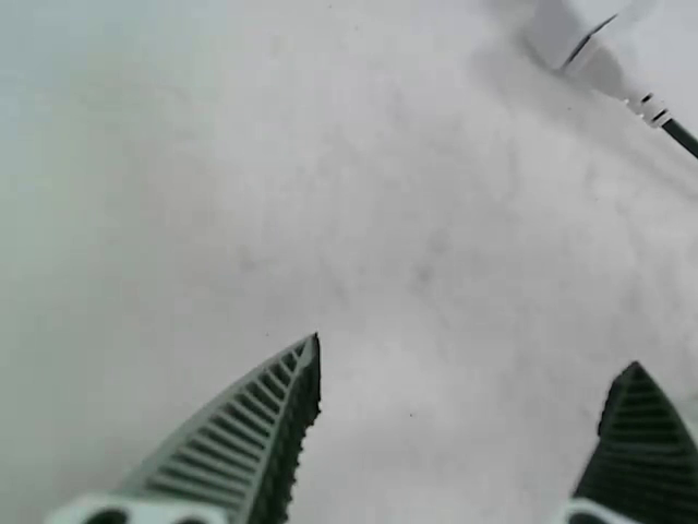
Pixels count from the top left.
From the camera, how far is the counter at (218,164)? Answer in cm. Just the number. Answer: 19.5
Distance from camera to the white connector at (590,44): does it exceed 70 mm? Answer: Yes.
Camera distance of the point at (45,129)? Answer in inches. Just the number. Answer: 8.1
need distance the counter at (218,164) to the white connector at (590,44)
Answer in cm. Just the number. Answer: 14.0
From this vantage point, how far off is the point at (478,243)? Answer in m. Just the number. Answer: 0.181
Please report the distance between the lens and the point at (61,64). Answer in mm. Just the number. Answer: 208
